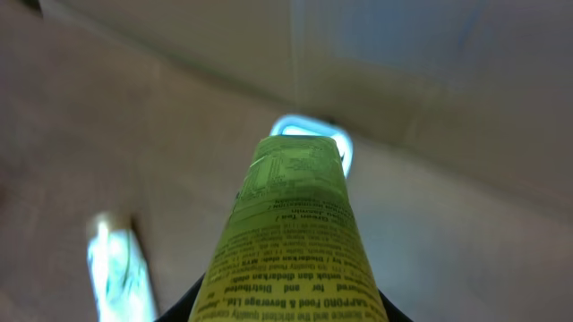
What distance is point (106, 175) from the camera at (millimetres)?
405 millimetres.

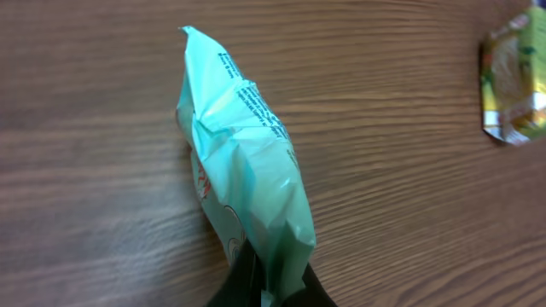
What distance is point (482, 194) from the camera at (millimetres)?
258 millimetres.

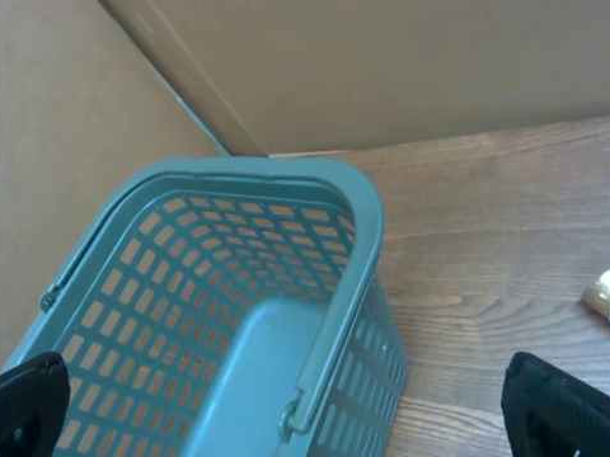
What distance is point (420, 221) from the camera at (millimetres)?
574 millimetres.

